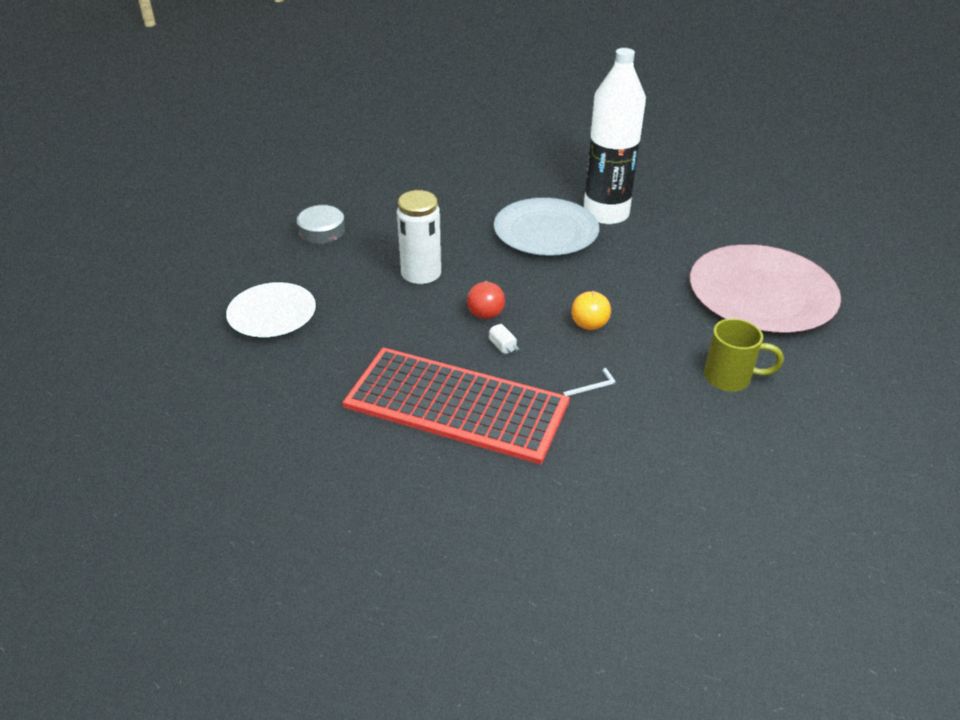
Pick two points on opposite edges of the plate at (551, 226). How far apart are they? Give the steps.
Physical size ≈ 19.3 cm
Opposite edges: (494, 226), (598, 226)
Size in pixels = 598 − 494 = 104 px
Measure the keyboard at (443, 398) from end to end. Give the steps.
Physical size ≈ 29.7 cm
Opposite edges: (363, 375), (555, 431)
Size in pixels = √((555 − 363)² + (431 − 375)²) = 200 px
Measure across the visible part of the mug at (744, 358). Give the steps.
Physical size ≈ 10.0 cm
Opposite edges: (737, 390), (753, 324)
Size in pixels = √((753 − 737)² + (390 − 324)²) = 68 px
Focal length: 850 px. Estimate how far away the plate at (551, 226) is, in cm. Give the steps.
Distance = focal length × physical size ÷ size in pixels = 850 × 19.3 ÷ 104 = 157.7 cm
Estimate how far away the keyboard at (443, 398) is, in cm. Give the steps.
Distance = focal length × physical size ÷ size in pixels = 850 × 29.7 ÷ 200 = 126.2 cm
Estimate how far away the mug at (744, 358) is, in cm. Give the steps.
Distance = focal length × physical size ÷ size in pixels = 850 × 10.0 ÷ 68 = 125.0 cm
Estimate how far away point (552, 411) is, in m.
1.211
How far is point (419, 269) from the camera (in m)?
1.438
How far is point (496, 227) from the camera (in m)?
1.569
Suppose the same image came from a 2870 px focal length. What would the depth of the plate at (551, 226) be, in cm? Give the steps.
Distance = focal length × physical size ÷ size in pixels = 2870 × 19.3 ÷ 104 = 532.6 cm
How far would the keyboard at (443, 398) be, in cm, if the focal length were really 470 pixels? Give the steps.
Distance = focal length × physical size ÷ size in pixels = 470 × 29.7 ÷ 200 = 69.8 cm
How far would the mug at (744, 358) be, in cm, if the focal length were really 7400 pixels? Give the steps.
Distance = focal length × physical size ÷ size in pixels = 7400 × 10.0 ÷ 68 = 1088.2 cm
